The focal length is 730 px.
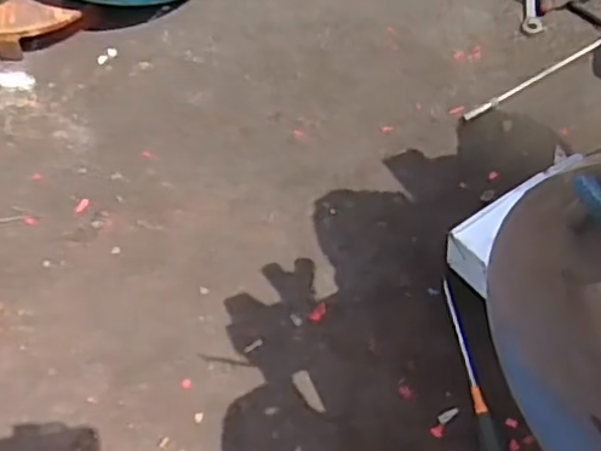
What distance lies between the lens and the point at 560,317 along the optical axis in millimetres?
427

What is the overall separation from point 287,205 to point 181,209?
141mm

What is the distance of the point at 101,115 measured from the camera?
44.39 inches

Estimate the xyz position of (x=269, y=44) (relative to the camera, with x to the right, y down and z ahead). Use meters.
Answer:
(-0.048, -0.294, 1.208)

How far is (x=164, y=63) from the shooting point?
1.186 meters

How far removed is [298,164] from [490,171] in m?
0.263

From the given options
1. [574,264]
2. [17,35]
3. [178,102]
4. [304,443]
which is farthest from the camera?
[17,35]

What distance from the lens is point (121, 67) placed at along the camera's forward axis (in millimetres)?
1198

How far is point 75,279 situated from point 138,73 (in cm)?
39.5

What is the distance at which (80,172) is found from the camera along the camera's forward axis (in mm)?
1060

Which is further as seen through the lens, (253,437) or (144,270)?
(144,270)

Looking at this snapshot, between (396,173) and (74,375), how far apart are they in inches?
18.85

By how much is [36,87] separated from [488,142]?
702 mm

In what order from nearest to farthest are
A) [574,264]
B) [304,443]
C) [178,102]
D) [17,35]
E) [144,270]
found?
1. [574,264]
2. [304,443]
3. [144,270]
4. [178,102]
5. [17,35]

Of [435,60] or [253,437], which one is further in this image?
[435,60]

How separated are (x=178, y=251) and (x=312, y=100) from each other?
1.077 ft

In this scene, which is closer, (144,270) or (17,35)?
(144,270)

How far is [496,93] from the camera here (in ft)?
3.539

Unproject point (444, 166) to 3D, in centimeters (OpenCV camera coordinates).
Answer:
(20.0, -8.2, 100.6)

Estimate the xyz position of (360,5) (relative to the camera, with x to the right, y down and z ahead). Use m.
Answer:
(0.107, -0.386, 1.294)

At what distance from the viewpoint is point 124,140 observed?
3.553 ft

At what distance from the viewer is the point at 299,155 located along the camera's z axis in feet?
3.369

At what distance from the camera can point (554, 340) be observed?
1.434 ft
